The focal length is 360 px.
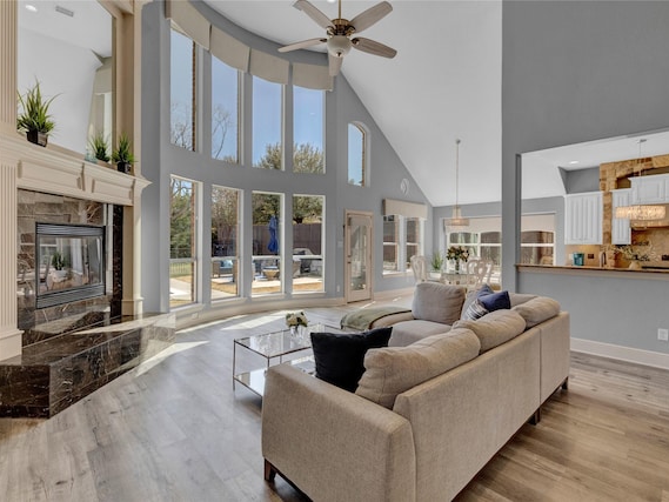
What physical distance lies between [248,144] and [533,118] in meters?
4.50

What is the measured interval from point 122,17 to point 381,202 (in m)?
5.90

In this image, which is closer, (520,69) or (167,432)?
(167,432)

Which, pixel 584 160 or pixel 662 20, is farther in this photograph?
pixel 584 160

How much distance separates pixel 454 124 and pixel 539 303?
18.2 ft

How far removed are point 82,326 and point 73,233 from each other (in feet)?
3.25

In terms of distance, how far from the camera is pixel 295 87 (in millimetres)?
7238

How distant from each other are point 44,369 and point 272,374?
2.02m

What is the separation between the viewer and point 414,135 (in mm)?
8330

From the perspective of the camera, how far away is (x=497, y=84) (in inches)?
255

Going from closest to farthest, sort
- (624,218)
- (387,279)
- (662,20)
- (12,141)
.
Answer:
1. (12,141)
2. (662,20)
3. (624,218)
4. (387,279)

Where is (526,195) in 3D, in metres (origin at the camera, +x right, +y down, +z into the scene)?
(4.47, -1.29, 8.60)

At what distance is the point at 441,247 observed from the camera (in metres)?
10.7

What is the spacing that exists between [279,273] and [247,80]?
3.59m

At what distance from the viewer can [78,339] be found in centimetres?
338

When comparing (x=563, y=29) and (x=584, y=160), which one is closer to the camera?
(x=563, y=29)

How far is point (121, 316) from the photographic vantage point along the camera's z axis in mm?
4355

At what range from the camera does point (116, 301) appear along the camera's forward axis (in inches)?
176

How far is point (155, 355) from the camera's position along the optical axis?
411 cm

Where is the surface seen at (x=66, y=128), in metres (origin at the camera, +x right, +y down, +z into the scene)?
(-2.71, -1.24, 3.62)

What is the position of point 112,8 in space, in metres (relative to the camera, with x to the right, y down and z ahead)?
(-2.62, -2.86, 4.24)

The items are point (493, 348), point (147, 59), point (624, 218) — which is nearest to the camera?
point (493, 348)

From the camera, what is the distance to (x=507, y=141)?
4930 mm
